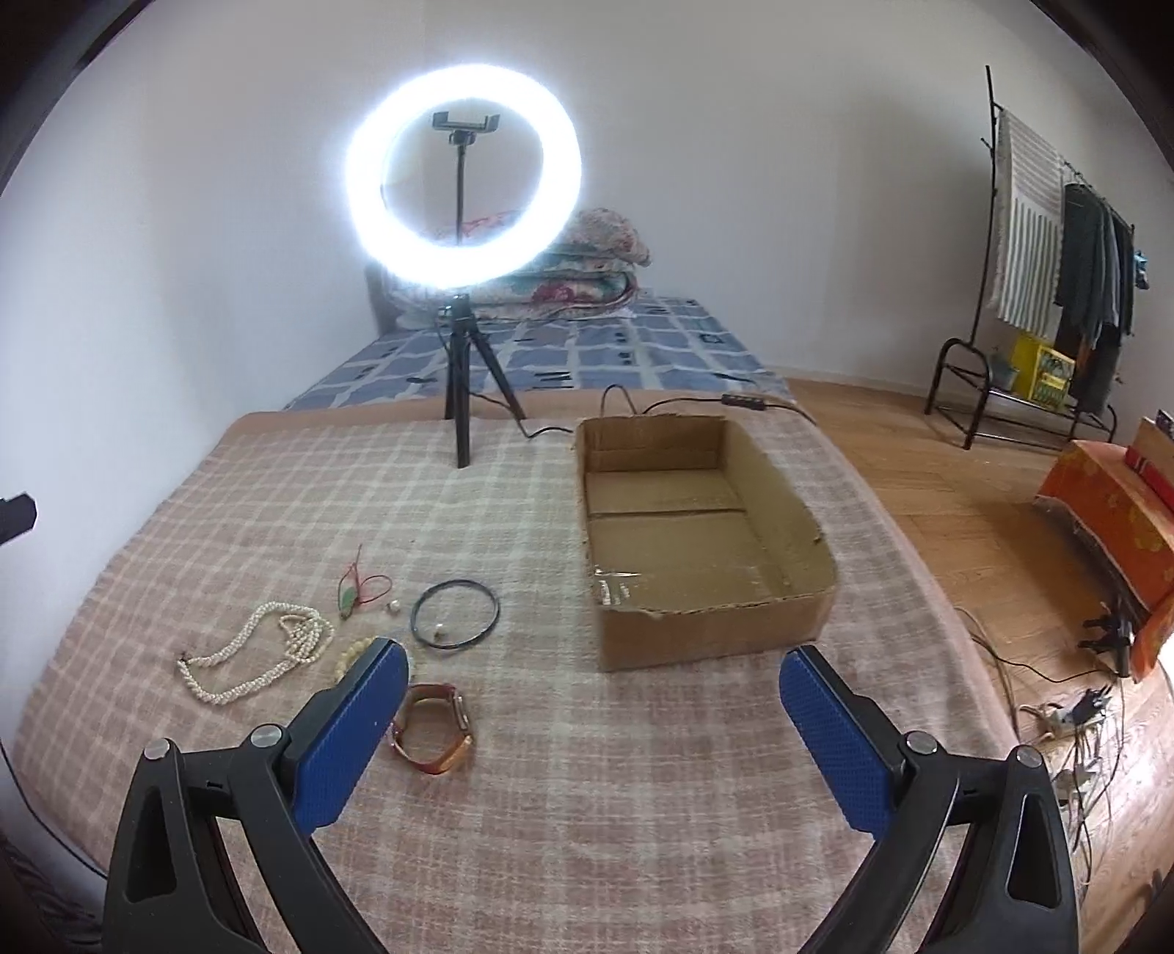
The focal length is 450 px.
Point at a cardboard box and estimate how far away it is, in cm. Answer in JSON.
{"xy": [706, 558], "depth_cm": 37.3}
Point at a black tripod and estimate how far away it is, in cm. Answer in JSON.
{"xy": [462, 133], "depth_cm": 33.1}
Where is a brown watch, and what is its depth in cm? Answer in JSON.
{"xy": [425, 690], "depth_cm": 26.2}
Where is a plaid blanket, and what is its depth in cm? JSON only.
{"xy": [650, 809], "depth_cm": 21.3}
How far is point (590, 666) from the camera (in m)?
0.295
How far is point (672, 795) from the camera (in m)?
0.219
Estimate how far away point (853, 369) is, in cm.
170.5
